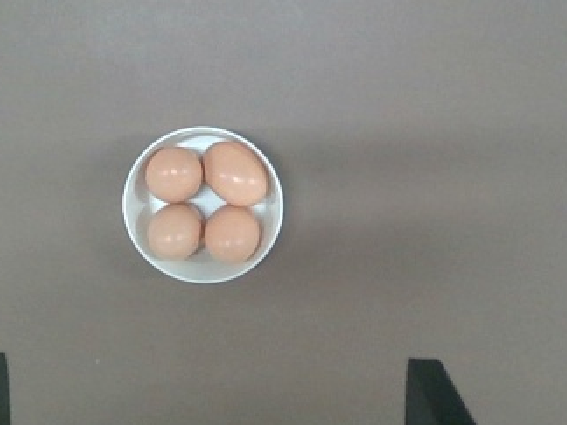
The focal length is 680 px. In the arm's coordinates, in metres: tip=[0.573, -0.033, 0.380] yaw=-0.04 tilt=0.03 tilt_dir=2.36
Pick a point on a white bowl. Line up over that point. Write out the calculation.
White bowl: pixel (203, 205)
Where the gripper would land: (249, 165)
Offset right in the image ≈ -0.037 m
Offset up in the image ≈ -0.034 m
Image right, in the arm's axes = (cos(yaw), sin(yaw)) = (cos(-0.04), sin(-0.04)) = (0.999, -0.040)
Image up, in the arm's axes = (-sin(yaw), cos(yaw)) = (0.040, 0.999)
Move = offset right · image right + offset up · image up = -0.037 · (0.999, -0.040) + (-0.034) · (0.040, 0.999) = (-0.038, -0.032) m
Target = tip + move = (0.573, -0.033) + (-0.038, -0.032) = (0.535, -0.065) m
Length of the move = √((-0.038)² + (-0.032)²) = 0.050 m
Lined up already (within 0.02 m)? 0.050 ≥ 0.02, so no
